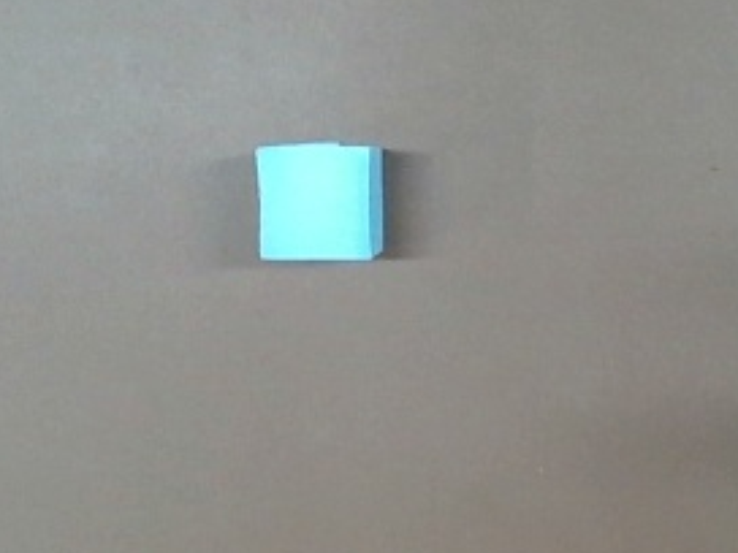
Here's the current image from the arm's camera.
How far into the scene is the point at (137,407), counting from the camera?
approximately 647 mm
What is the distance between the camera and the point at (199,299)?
approximately 636 mm
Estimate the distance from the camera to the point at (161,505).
approximately 652 mm
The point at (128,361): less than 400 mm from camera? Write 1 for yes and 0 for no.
0
